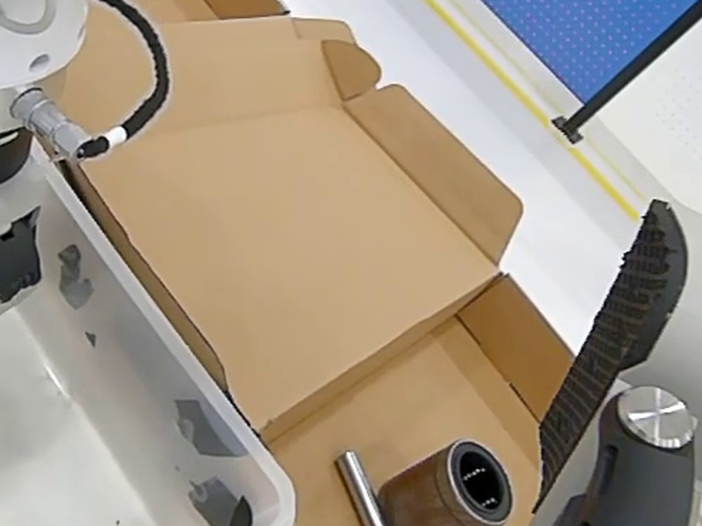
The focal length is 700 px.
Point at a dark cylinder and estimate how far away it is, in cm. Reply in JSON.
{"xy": [455, 498], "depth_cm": 38.2}
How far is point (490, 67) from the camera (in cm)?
273.2
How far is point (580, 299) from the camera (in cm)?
200.5
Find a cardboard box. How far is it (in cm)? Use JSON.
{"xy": [310, 226], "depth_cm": 48.7}
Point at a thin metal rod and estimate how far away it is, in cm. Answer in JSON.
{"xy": [354, 476], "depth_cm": 42.9}
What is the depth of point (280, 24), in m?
0.624
